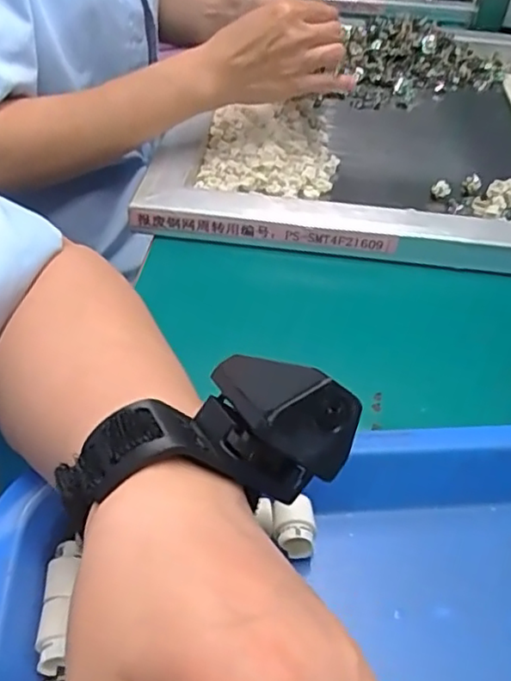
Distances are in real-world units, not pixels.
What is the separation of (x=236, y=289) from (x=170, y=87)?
0.162m

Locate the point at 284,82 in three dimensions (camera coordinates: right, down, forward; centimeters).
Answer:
(2.4, -21.0, 53.9)

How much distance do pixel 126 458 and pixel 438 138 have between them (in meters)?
0.595

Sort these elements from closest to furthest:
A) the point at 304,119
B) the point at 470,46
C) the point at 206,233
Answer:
the point at 206,233 → the point at 304,119 → the point at 470,46

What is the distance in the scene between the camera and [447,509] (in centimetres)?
32.6

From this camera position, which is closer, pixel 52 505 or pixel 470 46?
pixel 52 505

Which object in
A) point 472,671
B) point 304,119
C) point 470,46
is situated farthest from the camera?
point 470,46

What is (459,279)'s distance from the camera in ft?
1.656

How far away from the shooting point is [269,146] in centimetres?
58.9

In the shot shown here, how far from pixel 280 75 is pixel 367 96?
0.249 metres

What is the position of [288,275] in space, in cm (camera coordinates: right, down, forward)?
(2.8, -5.2, 52.3)

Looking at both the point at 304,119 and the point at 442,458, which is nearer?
the point at 442,458

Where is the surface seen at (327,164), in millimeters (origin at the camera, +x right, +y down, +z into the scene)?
(66, -159, 593)

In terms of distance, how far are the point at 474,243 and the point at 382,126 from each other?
0.265 metres

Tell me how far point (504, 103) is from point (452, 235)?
380 millimetres

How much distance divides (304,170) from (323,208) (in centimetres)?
8.9

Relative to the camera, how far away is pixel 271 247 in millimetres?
508

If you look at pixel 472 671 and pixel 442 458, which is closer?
pixel 472 671

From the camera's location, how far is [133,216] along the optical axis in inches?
19.94

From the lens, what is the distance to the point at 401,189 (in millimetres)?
586

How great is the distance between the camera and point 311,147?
60.5cm

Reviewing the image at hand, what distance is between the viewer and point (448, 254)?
0.495 m

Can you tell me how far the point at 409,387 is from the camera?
0.549 m
